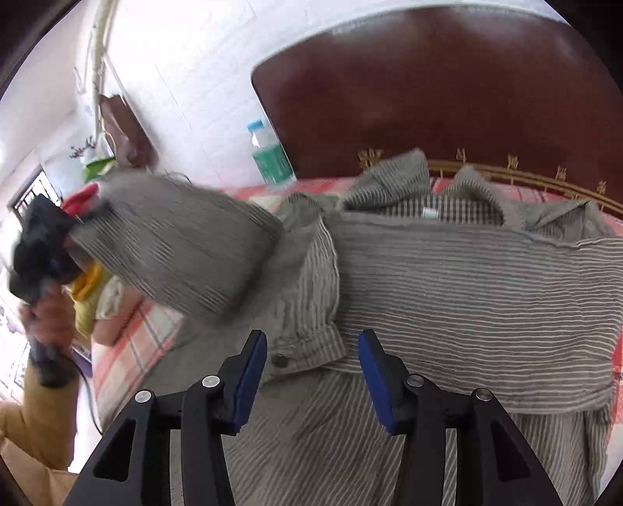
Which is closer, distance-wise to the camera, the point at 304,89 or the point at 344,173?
the point at 304,89

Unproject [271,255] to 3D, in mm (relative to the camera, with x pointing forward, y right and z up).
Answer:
(254, -42, 16)

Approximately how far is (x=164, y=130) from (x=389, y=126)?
764 mm

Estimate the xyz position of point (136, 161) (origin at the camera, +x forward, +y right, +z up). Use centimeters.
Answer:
(71.0, -70.4, 43.9)

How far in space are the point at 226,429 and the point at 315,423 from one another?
9.9 cm

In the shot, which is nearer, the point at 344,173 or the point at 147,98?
the point at 344,173

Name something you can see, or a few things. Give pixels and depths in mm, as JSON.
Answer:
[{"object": "green label", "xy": [271, 156], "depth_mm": 422}, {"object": "dark red-brown headboard", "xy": [448, 97], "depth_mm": 194}]

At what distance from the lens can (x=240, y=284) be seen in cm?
23.0

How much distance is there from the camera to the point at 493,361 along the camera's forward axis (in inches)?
4.19

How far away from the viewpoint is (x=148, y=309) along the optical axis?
0.352m

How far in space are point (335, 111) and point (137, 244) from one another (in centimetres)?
31.8

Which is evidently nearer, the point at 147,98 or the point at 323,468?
the point at 323,468

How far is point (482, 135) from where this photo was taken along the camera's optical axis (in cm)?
20.0

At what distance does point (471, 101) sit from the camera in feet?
0.582

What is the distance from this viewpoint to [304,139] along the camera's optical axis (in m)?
0.380

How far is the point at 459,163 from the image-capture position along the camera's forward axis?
25.1cm

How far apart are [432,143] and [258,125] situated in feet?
1.045

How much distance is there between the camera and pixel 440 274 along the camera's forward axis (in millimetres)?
156
